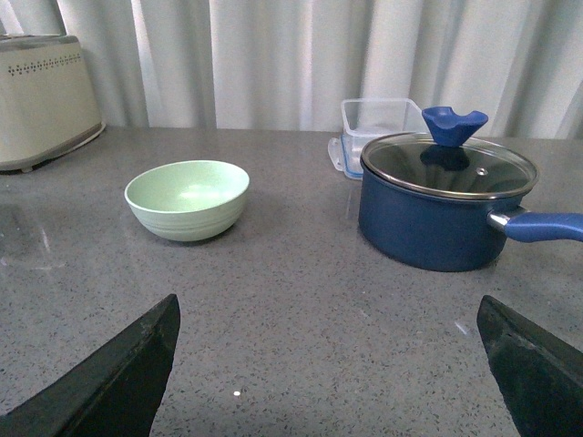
L/R of the green bowl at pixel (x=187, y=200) w.r.t. gripper = left
fingertips to the green bowl along approach axis (centimetres) = 33
